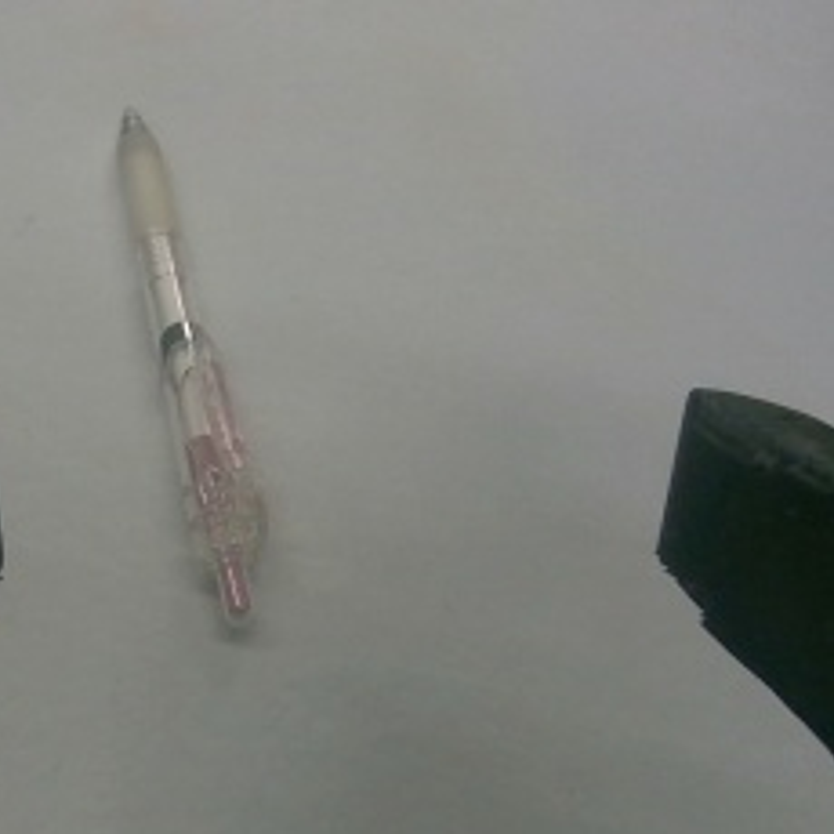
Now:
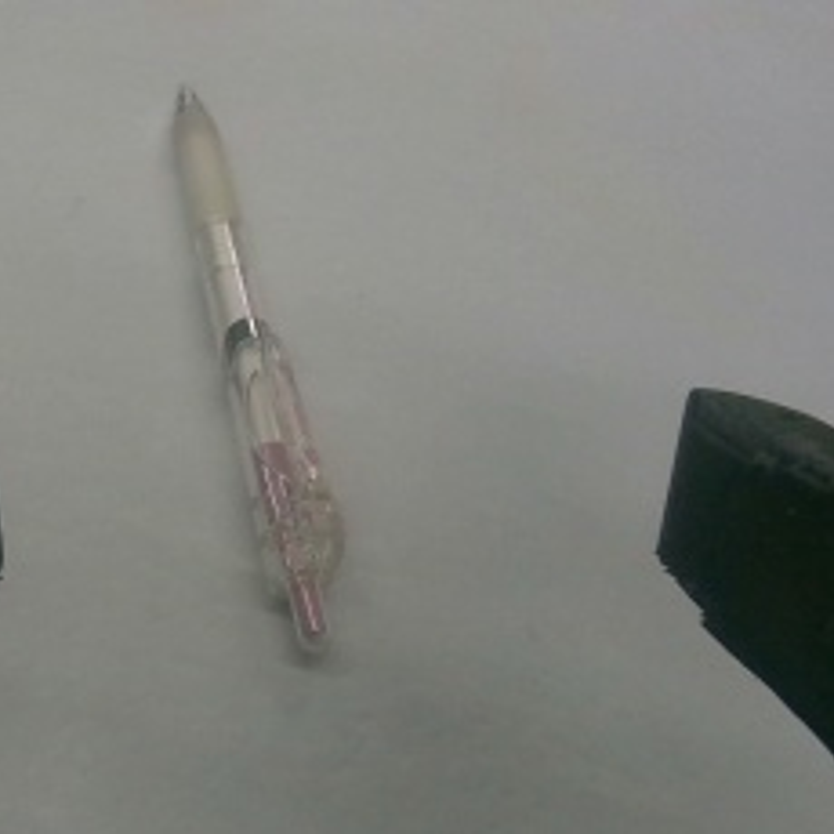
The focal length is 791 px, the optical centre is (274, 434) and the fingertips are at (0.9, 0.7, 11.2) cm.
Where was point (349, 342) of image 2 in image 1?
[280, 342]
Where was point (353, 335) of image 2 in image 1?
[284, 335]
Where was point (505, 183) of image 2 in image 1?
[439, 190]
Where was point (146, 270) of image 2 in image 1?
[91, 279]
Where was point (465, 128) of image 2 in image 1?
[400, 139]
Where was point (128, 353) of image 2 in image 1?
[72, 358]
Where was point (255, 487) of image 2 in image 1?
[186, 478]
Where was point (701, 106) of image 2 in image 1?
[629, 113]
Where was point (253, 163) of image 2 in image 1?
[193, 178]
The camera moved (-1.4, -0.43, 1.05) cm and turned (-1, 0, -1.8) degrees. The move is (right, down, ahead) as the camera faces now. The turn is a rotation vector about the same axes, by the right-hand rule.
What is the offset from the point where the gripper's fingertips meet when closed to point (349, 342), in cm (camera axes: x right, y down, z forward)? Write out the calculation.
In image 1: (280, 342)
Lens distortion: small
Without the rotation = (280, 342) rotated by (1, 0, 1.8) degrees = (283, 328)
Disparity in x = 283 − 349 = -66 px
Pixels from centre = 283 − 274 = 9 px
Depth = (focal length × move right − pixels from centre × move ahead) / disparity = (791 × (-1.4) − 9 × 1.05) / (-66) = (-1107.4 − 9.45) / (-66) = -1116.85 / (-66) = 16.9 cm
Right of the camera = (x − centre x) × depth / focal length = (349 − 274) × 16.9 / 791 = 1.6 cm
Down from the camera = (y − centre y) × depth / focal length = (342 − 434) × 16.9 / 791 = -2.0 cm
Offset = (right, down, depth) − fingertips = (1.6, -2.0, 16.9) − (0.9, 0.7, 11.2) = (0.7, -2.7, 5.7) cm
Between the fingers? no
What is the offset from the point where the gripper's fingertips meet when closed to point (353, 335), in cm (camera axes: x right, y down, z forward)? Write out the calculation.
In image 1: (284, 335)
Lens distortion: small
Without the rotation = (284, 335) rotated by (1, 0, 1.8) degrees = (287, 321)
Disparity in x = 287 − 353 = -66 px
Pixels from centre = 287 − 274 = 13 px
Depth = (focal length × move right − pixels from centre × move ahead) / disparity = (791 × (-1.4) − 13 × 1.05) / (-66) = (-1107.4 − 13.65) / (-66) = -1121.05 / (-66) = 17.0 cm
Right of the camera = (x − centre x) × depth / focal length = (353 − 274) × 17.0 / 791 = 1.7 cm
Down from the camera = (y − centre y) × depth / focal length = (335 − 434) × 17.0 / 791 = -2.1 cm
Offset = (right, down, depth) − fingertips = (1.7, -2.1, 17.0) − (0.9, 0.7, 11.2) = (0.8, -2.8, 5.8) cm
Between the fingers? no
